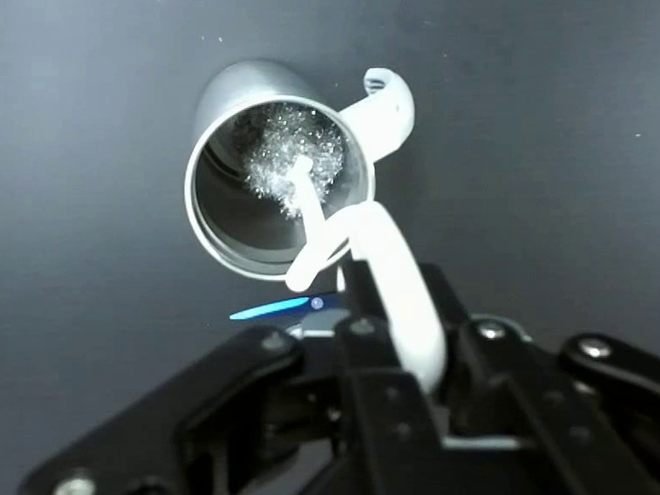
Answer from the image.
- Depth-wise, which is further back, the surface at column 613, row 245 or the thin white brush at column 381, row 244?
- Between the surface at column 613, row 245 and the thin white brush at column 381, row 244, the object deeper in the scene is the surface at column 613, row 245.
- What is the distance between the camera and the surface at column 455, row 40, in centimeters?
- From the viewpoint of this photo, the surface at column 455, row 40 is 49cm away.
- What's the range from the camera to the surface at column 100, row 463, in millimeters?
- The surface at column 100, row 463 sits 86mm from the camera.
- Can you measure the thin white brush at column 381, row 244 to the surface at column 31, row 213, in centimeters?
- The surface at column 31, row 213 lies at a distance from the thin white brush at column 381, row 244 of about 41cm.
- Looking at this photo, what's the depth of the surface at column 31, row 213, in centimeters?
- Relative to the camera, the surface at column 31, row 213 sits at a depth of 49cm.
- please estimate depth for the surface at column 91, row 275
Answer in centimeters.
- The range from the camera to the surface at column 91, row 275 is 51cm.
